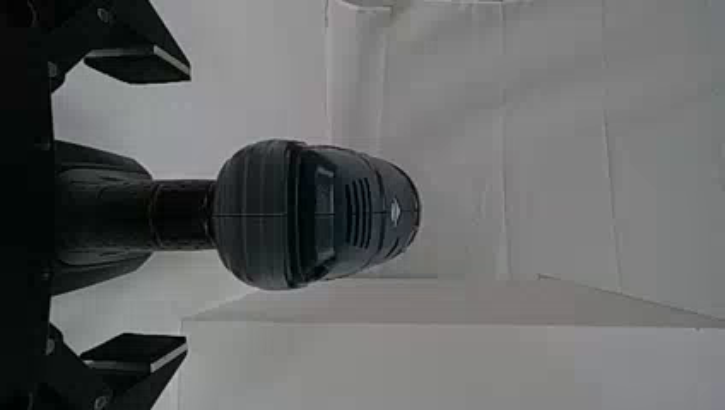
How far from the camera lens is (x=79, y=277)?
157mm

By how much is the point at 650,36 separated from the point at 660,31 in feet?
0.081

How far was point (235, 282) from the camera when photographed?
14.58 inches

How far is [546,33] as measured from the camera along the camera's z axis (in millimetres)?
854

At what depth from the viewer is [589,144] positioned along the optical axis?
2.685ft

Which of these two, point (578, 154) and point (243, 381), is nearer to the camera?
point (243, 381)

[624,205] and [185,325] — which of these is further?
[624,205]

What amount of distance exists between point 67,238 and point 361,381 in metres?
0.202

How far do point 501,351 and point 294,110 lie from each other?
0.478 metres

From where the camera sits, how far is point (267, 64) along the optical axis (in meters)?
0.484

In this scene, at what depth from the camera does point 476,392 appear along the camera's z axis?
0.829 ft

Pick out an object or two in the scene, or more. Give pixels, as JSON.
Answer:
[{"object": "drill", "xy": [317, 212]}]

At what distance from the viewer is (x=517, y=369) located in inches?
9.90

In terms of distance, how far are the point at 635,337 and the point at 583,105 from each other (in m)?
0.738

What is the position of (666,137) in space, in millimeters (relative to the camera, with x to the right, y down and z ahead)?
(670, -155, 804)

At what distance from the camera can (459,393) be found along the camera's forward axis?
254 mm

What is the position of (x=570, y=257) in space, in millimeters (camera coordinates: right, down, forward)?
(452, 107, 796)

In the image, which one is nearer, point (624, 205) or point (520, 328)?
point (520, 328)
